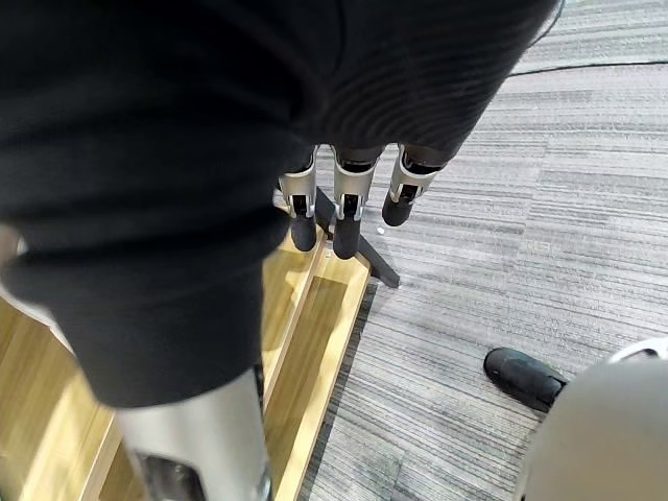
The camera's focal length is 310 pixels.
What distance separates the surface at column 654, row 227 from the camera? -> 46.2 centimetres from the camera.
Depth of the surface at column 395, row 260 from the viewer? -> It's 62.9 centimetres away.
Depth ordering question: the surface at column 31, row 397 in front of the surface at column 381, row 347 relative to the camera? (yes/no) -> Yes
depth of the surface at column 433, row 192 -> Roughly 63.3 centimetres from the viewpoint.
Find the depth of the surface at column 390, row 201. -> It's roughly 16.0 centimetres from the lens.
